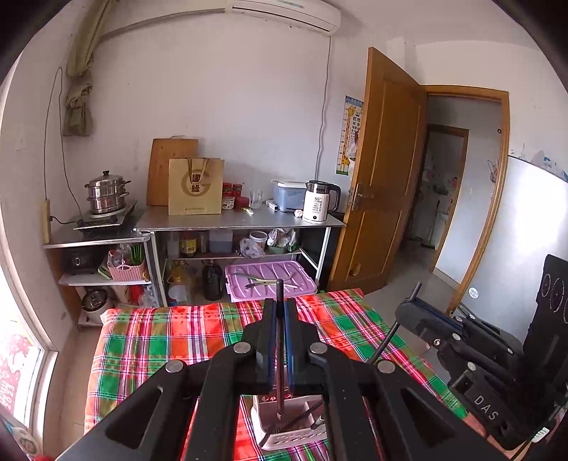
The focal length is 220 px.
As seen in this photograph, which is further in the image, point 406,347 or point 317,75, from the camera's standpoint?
point 317,75

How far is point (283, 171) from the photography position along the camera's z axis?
151.5 cm

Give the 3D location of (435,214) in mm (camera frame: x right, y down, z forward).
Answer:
(2868, -630, 3308)

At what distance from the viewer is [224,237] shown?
141.6 cm

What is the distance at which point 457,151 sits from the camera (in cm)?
211.7

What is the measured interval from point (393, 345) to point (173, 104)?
163.8cm

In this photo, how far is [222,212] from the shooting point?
126.6 centimetres

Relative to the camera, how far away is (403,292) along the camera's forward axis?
199.3cm

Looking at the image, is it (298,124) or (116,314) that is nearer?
(116,314)

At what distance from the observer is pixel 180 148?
1164mm

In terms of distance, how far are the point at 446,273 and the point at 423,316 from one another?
9.970 ft

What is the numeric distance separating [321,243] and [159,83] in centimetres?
153.3

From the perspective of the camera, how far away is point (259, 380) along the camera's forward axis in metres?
0.068

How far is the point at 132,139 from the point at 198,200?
673 millimetres

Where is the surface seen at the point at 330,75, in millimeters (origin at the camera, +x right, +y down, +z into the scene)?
(381, -1342, 1260)

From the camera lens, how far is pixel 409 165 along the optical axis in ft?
4.695

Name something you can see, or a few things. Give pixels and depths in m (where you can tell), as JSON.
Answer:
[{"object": "pink utensil caddy", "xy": [302, 438]}, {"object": "plaid tablecloth", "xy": [160, 340], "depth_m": 0.414}, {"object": "dark chopstick", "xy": [279, 355]}]

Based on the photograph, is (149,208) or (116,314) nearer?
(116,314)
